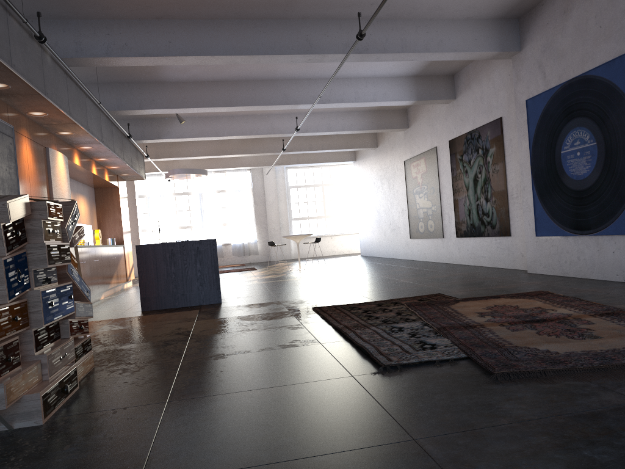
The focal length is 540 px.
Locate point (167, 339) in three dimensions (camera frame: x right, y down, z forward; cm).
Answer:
(-163, 90, 526)

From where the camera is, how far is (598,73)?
6.75 meters

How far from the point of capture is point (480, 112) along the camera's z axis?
10.3 meters

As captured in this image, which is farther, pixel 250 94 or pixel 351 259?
pixel 351 259

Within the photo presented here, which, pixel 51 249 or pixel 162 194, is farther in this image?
pixel 162 194

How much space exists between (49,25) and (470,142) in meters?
7.46

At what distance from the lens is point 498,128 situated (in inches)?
380

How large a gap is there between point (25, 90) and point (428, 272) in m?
7.14

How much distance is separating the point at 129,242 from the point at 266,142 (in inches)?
200

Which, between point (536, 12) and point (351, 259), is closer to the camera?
point (536, 12)

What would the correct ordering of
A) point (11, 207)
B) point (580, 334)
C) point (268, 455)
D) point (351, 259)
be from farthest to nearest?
point (351, 259)
point (580, 334)
point (11, 207)
point (268, 455)

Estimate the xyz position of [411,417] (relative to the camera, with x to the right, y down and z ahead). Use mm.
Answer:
(355, 801, 2531)

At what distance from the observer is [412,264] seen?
42.2 ft

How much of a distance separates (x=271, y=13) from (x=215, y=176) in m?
14.6

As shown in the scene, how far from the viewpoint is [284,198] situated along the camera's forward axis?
22.0 meters

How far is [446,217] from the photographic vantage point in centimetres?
1225

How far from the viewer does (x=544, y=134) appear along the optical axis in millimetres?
7973

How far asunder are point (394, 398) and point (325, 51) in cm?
612

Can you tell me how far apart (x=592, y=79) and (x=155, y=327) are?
6.15 metres

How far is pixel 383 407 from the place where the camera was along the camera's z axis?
2.70m

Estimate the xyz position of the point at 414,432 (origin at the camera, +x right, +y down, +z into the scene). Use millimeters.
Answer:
(341, 806, 2340)

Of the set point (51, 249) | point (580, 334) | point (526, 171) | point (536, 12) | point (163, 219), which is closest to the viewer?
point (51, 249)

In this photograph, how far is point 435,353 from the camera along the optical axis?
144 inches
